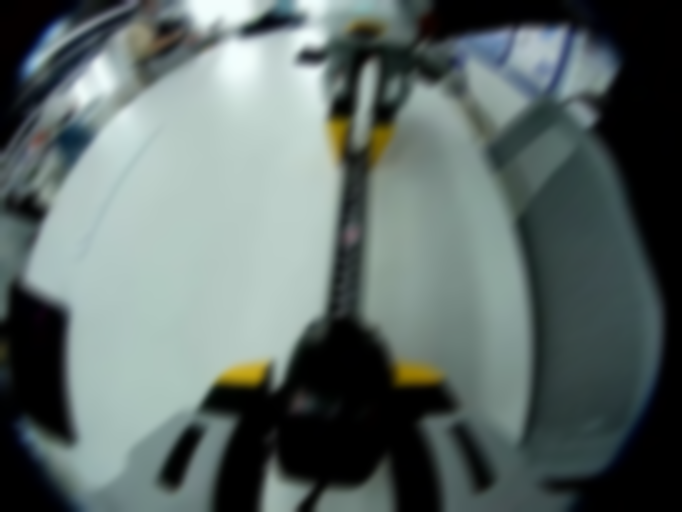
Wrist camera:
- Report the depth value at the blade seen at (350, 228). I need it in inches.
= 7.5
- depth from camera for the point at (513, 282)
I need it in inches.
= 7.1
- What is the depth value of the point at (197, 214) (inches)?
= 7.9
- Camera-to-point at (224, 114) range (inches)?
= 11.4
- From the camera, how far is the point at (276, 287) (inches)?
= 6.8
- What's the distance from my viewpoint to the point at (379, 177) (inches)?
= 8.8
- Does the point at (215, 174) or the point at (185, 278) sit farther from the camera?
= point at (215, 174)
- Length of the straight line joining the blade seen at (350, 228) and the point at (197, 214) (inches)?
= 6.2
